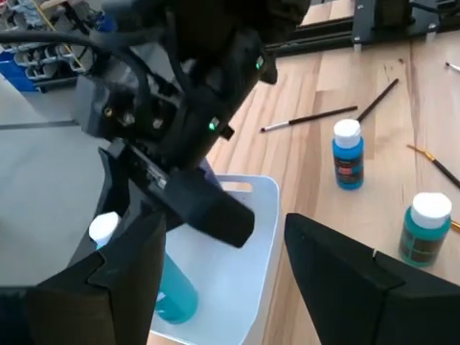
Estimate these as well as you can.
How far left or right, up or down, and forward or back must the fingertips move to reach the light-blue bottle located at column 178, row 296? Report lengths in mm. No need to be exact. Just the number. Use signs: + is right and down and forward.
Answer:
[-33, +189, +181]
In a straight line, how far is the blue-labelled bottle located at column 348, row 143 from the fingertips? Report lengths in mm. No need to be exact. Just the number.
Answer:
287
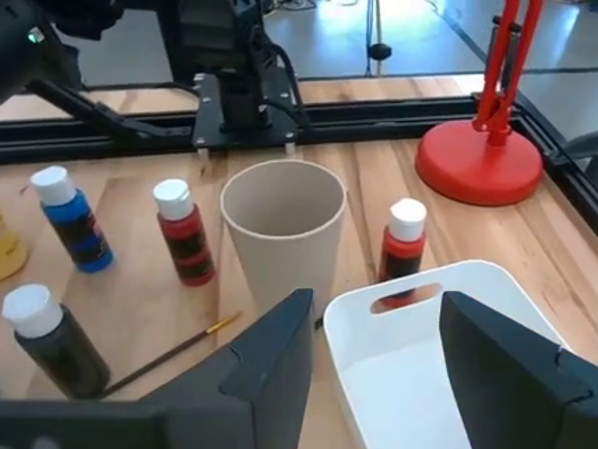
In a straight line, how far is the black bottle located at column 50, row 334 from the fingertips? Report lengths in mm. No need to be exact. Just the number.
Answer:
259
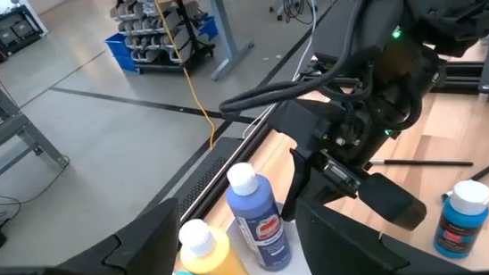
In a straight line, how far is the yellow bottle from the fingertips? Report lengths in mm. No need to be exact. Just the number.
Answer:
168
